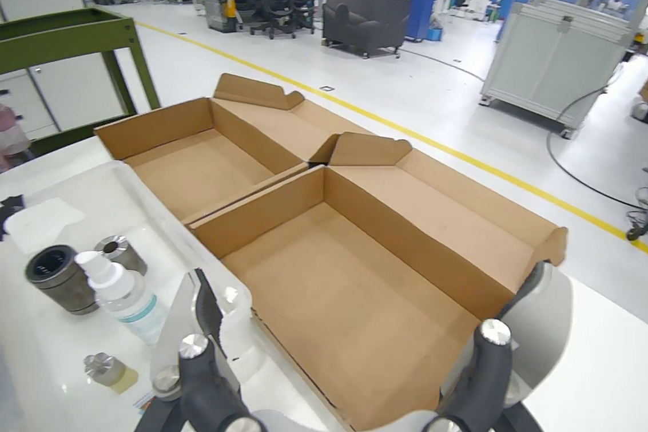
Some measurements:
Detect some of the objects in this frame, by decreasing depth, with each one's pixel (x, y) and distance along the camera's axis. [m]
1. open cardboard box: [200, 157], 0.521 m
2. open cardboard box: [373, 268], 0.392 m
3. small silver metal part: [116, 248], 0.314 m
4. small silver metal part: [105, 369], 0.241 m
5. white spray bottle: [123, 293], 0.228 m
6. small silver metal part: [168, 378], 0.080 m

